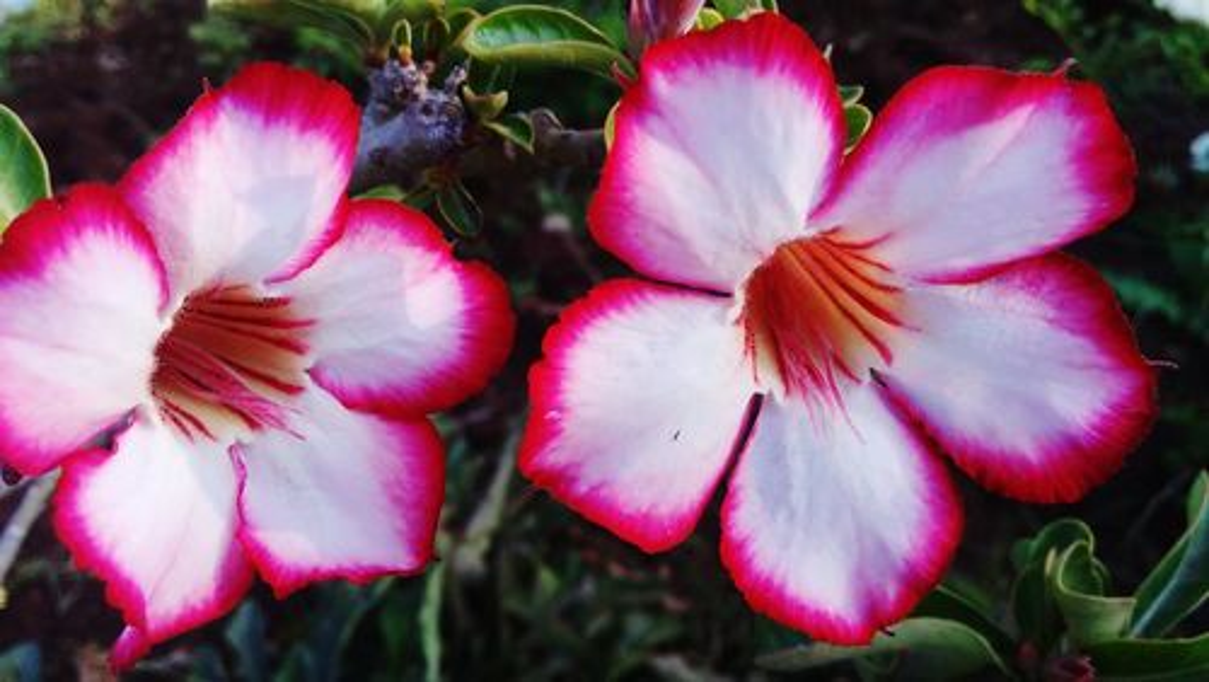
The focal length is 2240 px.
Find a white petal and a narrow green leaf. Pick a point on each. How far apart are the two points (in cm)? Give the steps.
White petal: at (719, 153), depth ≈ 19.9 cm
Narrow green leaf: at (1038, 584), depth ≈ 28.3 cm
Offset across the image ≈ 6.5 cm
Depth offset = 28.3 - 19.9 = 8.4 cm
Total distance = sqrt(offset across the image^2 + depth offset^2) = sqrt(6.5^2 + 8.4^2) = 10.6 cm
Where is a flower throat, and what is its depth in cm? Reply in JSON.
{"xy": [230, 363], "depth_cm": 22.3}
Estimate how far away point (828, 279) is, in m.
0.23
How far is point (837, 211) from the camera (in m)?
0.21
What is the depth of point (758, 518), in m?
0.21
